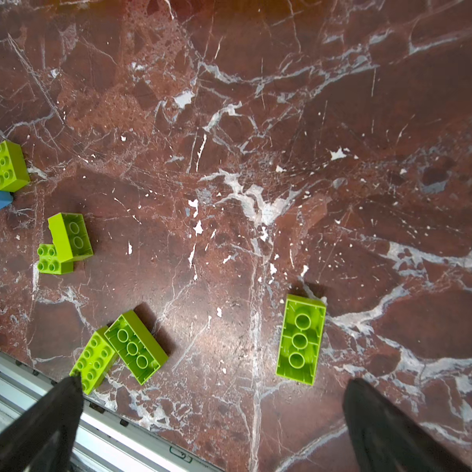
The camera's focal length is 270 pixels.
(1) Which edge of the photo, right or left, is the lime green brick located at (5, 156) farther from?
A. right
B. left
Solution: A.
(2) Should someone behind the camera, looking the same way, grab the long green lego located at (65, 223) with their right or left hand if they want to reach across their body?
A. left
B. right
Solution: B.
